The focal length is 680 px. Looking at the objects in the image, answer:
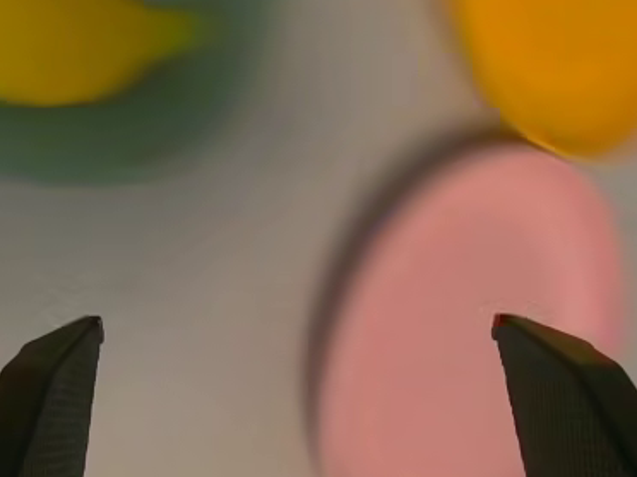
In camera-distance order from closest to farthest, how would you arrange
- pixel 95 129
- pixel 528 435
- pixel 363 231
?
pixel 528 435 < pixel 95 129 < pixel 363 231

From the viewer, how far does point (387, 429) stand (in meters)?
0.281

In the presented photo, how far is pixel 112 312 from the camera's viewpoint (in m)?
0.209

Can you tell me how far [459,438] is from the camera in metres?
0.305

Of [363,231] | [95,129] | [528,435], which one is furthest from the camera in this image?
[363,231]

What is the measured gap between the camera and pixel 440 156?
0.284 metres

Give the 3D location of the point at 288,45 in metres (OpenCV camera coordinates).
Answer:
(-0.011, -0.065, 0.235)

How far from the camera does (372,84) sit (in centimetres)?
25.8

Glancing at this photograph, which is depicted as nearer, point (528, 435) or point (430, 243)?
point (528, 435)

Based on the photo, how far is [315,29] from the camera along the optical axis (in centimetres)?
24.0

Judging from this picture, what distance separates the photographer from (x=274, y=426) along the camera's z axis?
25.3cm

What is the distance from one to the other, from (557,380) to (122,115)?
5.86 inches

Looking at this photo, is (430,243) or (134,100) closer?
(134,100)

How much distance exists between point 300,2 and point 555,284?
175 millimetres

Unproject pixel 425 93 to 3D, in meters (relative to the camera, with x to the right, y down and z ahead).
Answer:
(0.041, -0.056, 0.274)

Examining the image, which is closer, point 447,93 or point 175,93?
point 175,93

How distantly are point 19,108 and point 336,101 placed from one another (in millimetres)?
112

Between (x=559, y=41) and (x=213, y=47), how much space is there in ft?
0.531

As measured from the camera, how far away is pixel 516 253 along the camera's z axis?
0.303m

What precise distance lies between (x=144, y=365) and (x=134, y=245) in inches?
1.61

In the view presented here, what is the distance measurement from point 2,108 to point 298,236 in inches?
4.34

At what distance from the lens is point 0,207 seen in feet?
0.606

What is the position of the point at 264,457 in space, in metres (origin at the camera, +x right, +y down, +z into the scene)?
(-0.021, 0.084, 0.252)
